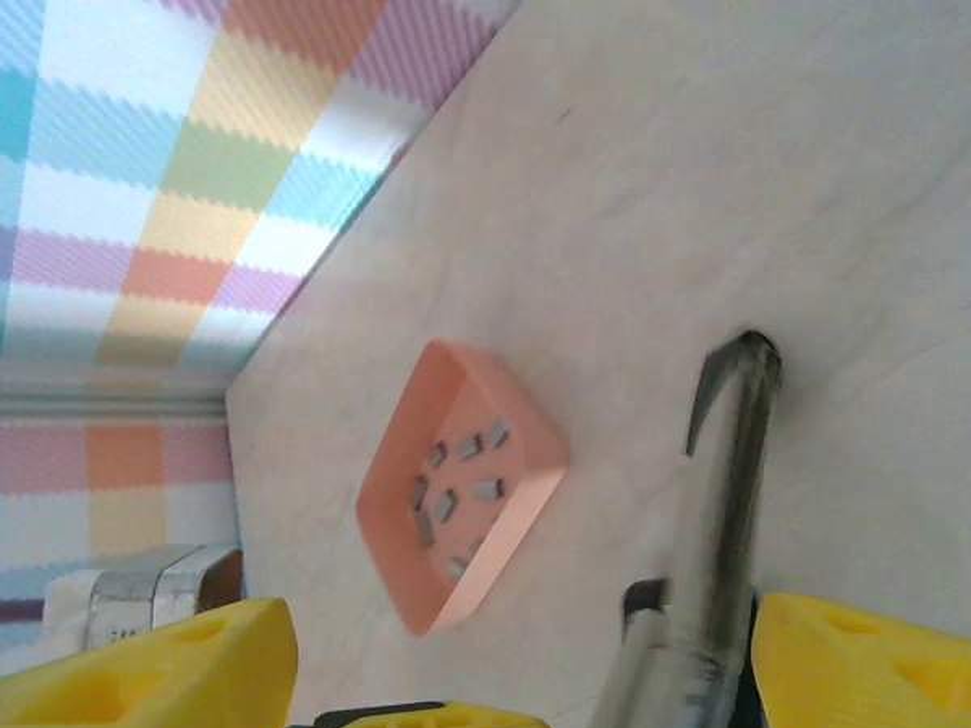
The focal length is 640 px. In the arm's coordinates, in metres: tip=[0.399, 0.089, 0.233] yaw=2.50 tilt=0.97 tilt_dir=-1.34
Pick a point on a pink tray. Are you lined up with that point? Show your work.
Pink tray: at (447, 376)
Where the gripper would land if lowered straight down: (953, 519)
Gap right in the picture ~ -0.297 m
Gap up in the picture ~ 0.082 m
Picture right, in the arm's axes = (cos(yaw), sin(yaw)) = (cos(2.50), sin(2.50)) = (-0.801, 0.598)
Picture up, in the arm's axes = (-sin(yaw), cos(yaw)) = (-0.598, -0.801)
Move = gap right * picture right + gap up * picture up = -0.297 * (-0.801, 0.598) + 0.082 * (-0.598, -0.801) = (0.189, -0.243) m
New position = tip + move = (0.399, 0.089) + (0.189, -0.243) = (0.588, -0.154) m
Length of the move = sqrt(0.189**2 + (-0.243)**2) = 0.308 m
Lined up (within 0.02 m)? 0.308 >= 0.02, so no
